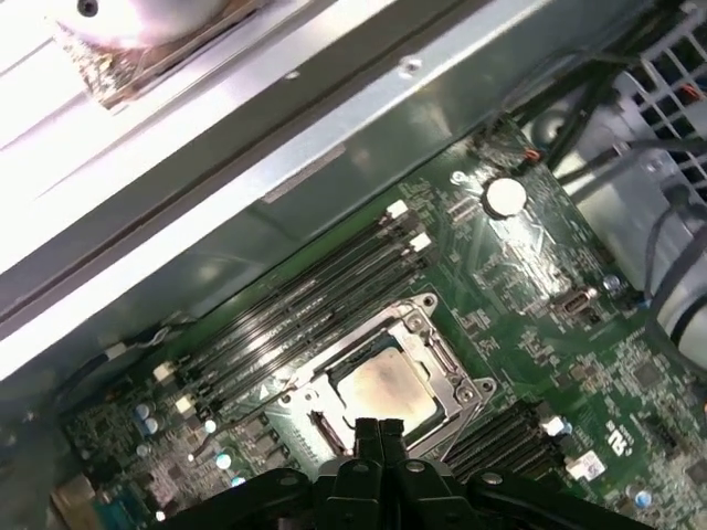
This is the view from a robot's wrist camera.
[request] Which is nearer in depth, the spot at (x=21, y=154) or the spot at (x=203, y=296)?
[reply] Looks like the spot at (x=203, y=296).
[request] What is the distance between the camera and the spot at (x=261, y=25), in mm?
[reply] Depth: 272 mm.
[request] Tell me the distance between the camera and the spot at (x=299, y=320). (Unit: mm)
[reply] About 239 mm.
[request] I'm checking: the spot at (x=540, y=241) further than 120 mm from the camera? True or false?
[reply] true
[request] Tell me how much more distant the spot at (x=520, y=127) is than the spot at (x=62, y=351). (Unit: mm)
[reply] It's 102 mm farther away.
[request] So how far is the spot at (x=62, y=351) from the spot at (x=261, y=25), in mm?
[reply] Looks like 222 mm.
[request] Straight-line distance, the spot at (x=540, y=241) to the spot at (x=203, y=296), in mm?
[reply] I'd say 180 mm.
